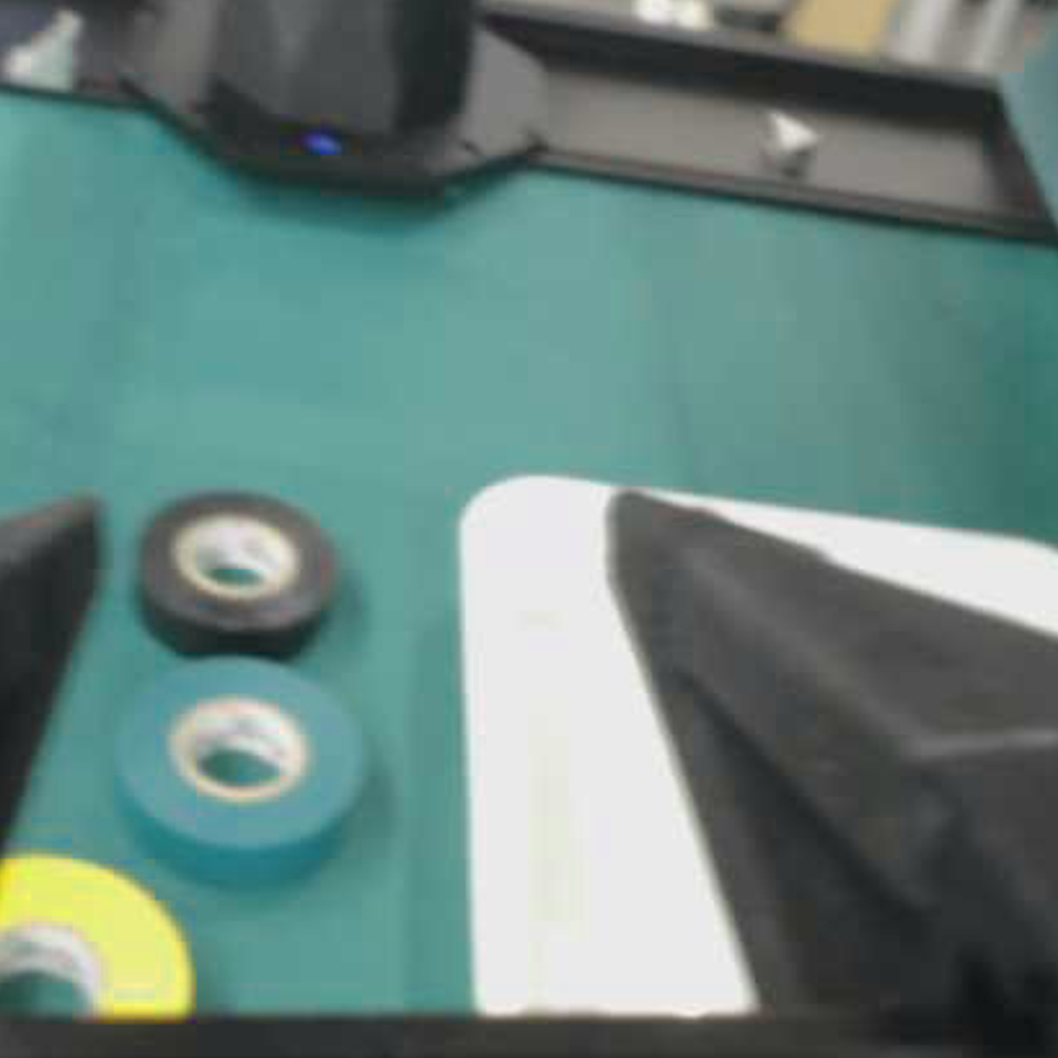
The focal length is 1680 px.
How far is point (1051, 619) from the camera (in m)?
0.558
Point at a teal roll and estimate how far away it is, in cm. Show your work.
Pixel: (239, 756)
Edges: (120, 732), (351, 809)
Span in the image = √((351 − 120)² + (809 − 732)²) = 243 px
Actual span ≈ 6.8 cm
Distance from the camera = focal length × actual span / span in the image = 1680 × 6.8 / 243 = 47.0 cm
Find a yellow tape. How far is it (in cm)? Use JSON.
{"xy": [68, 922], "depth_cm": 42.0}
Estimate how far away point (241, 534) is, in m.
0.537
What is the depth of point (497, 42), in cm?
87.5
